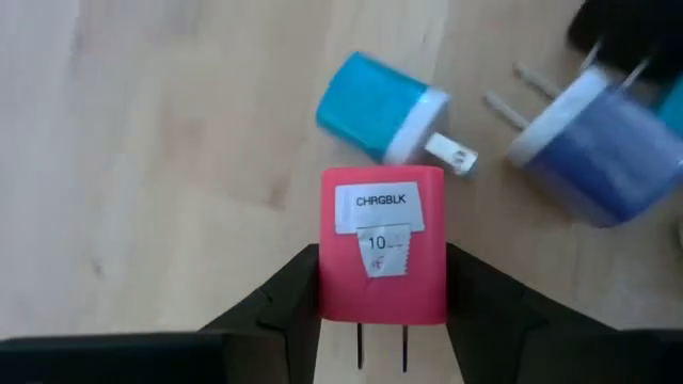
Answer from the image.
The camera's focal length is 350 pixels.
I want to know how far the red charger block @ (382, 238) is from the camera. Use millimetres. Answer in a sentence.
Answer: From the lens, the red charger block @ (382, 238) is about 86 mm away.
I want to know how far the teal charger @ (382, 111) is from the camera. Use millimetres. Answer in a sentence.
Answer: From the lens, the teal charger @ (382, 111) is about 110 mm away.
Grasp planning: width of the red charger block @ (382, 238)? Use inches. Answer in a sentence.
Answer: The span of the red charger block @ (382, 238) from edge to edge is 1.3 in.
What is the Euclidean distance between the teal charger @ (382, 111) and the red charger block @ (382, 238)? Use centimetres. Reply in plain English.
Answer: Straight-line distance, the teal charger @ (382, 111) to the red charger block @ (382, 238): 4.4 cm.
